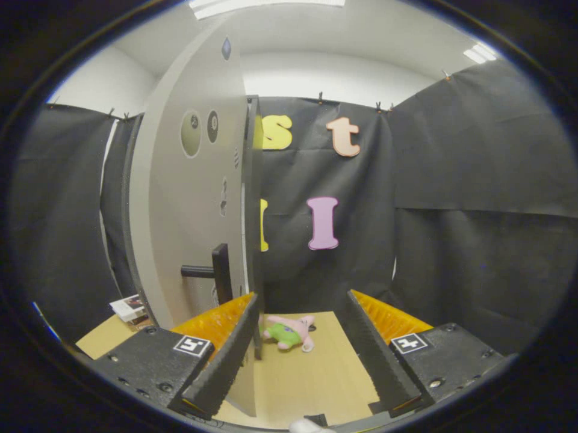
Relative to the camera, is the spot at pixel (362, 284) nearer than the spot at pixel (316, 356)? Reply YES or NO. NO
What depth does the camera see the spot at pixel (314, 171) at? approx. 100.6 cm
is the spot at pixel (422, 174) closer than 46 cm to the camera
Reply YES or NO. NO
